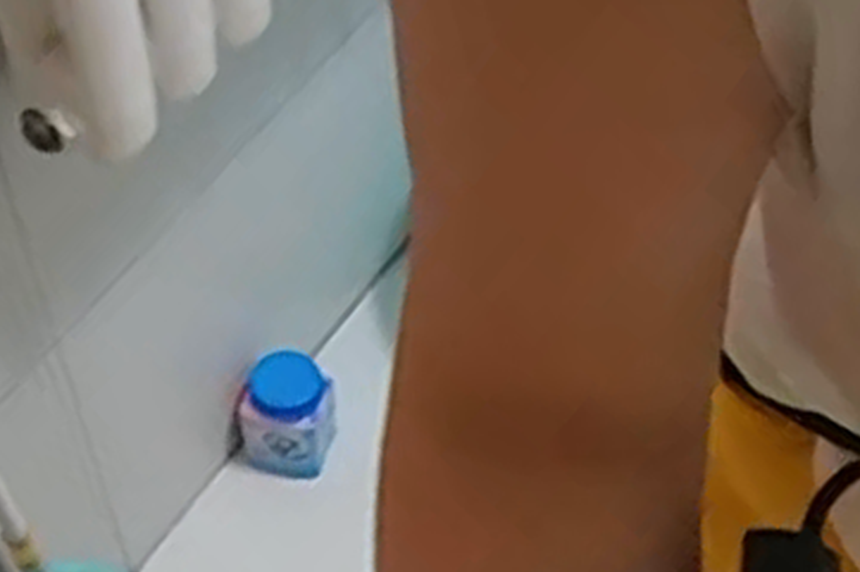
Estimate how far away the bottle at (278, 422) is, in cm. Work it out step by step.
Edge pixels: (287, 348), (287, 479)
True size ≈ 13.4 cm
Apparent size = 479 − 348 = 131 px
Focal length ≈ 1400 px
Distance from the camera = focal length × true size ÷ apparent size = 1400 × 13.4 ÷ 131 = 143.2 cm
